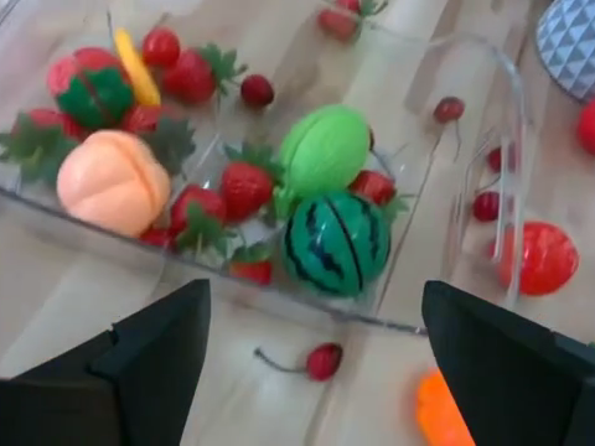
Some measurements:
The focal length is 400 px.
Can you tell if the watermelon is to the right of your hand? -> yes
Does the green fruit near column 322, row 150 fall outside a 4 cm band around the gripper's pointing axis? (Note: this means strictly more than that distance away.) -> no
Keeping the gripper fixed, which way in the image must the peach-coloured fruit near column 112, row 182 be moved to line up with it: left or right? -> right
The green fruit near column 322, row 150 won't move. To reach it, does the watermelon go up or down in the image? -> up
